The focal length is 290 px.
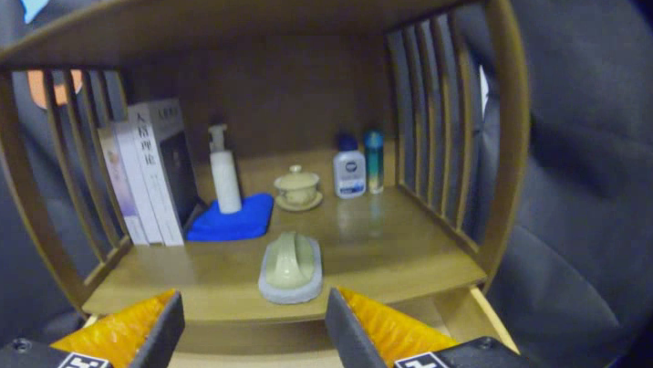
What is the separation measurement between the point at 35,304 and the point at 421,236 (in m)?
1.47

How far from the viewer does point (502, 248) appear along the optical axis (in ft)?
0.98

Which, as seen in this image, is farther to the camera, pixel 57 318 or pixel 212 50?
pixel 57 318

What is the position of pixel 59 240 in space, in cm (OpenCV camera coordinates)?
(-31.9, 8.6, 24.1)

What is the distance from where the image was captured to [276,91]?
52.6cm

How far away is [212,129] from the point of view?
0.51 metres

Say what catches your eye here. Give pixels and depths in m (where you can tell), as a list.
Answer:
- white pump bottle (224, 173): 0.518 m
- wooden cabinet (507, 120)
- saucer (288, 206): 0.547 m
- blue cloth (235, 220): 0.490 m
- grey-white tray (290, 268): 0.316 m
- bench (398, 257): 0.389 m

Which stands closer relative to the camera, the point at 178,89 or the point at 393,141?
the point at 178,89

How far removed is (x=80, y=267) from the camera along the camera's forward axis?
2.755 feet

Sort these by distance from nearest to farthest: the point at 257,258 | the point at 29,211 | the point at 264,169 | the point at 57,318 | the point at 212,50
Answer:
the point at 29,211, the point at 257,258, the point at 212,50, the point at 264,169, the point at 57,318

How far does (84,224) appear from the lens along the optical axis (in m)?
0.30

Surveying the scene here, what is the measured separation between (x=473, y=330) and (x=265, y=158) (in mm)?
500

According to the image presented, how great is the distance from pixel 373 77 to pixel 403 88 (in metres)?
0.07

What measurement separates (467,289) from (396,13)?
1.430ft

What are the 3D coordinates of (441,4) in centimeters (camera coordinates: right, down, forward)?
(16.7, -25.5, 28.4)

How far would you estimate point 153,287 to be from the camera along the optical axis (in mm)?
324

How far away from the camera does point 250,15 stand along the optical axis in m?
0.30

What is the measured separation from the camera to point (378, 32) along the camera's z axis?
19.22 inches
